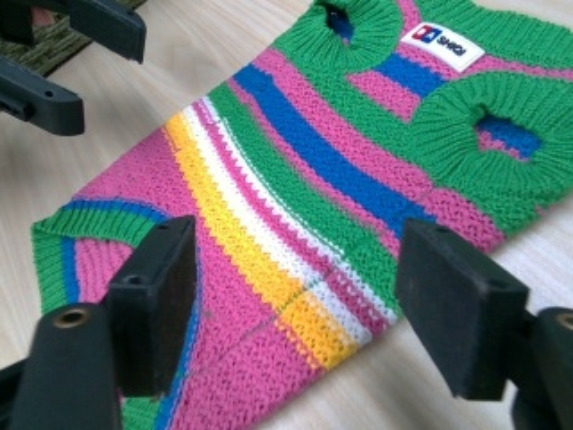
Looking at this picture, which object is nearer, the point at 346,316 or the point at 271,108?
the point at 346,316

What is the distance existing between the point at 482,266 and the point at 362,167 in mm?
99

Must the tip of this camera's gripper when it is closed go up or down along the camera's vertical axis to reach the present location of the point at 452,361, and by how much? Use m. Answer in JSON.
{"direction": "down", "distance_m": 0.022}

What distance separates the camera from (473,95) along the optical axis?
0.546 ft

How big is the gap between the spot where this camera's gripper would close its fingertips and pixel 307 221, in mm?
51

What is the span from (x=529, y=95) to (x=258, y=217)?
0.119 m

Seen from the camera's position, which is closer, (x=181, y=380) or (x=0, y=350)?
(x=181, y=380)

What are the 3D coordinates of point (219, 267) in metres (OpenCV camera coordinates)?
(-0.029, 0.023, 0.167)

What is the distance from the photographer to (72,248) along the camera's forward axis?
204 mm

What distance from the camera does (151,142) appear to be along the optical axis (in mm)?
219

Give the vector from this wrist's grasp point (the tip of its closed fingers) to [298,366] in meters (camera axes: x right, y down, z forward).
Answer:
(0.003, 0.046, 0.023)

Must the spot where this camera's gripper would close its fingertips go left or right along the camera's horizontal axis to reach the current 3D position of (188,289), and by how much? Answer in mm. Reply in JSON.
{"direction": "left", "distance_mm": 24}

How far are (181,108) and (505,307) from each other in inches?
8.44

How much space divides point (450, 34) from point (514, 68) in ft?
0.113

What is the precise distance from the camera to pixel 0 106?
15.0 cm

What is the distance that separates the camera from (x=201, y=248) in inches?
6.87

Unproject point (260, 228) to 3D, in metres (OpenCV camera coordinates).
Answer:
(-0.012, 0.006, 0.169)

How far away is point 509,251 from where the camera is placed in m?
0.143

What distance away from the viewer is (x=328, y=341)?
5.39 inches

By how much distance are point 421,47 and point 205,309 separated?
0.157 metres

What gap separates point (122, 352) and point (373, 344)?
0.097m

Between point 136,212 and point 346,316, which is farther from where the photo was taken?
point 136,212

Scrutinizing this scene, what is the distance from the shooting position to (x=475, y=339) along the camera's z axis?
0.236 ft

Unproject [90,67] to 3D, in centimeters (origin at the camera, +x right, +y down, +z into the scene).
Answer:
(-15.6, -11.8, 29.8)

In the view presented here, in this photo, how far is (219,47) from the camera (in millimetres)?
256

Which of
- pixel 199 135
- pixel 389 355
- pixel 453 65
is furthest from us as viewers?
pixel 199 135

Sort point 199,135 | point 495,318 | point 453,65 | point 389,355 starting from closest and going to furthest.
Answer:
point 495,318 → point 389,355 → point 453,65 → point 199,135
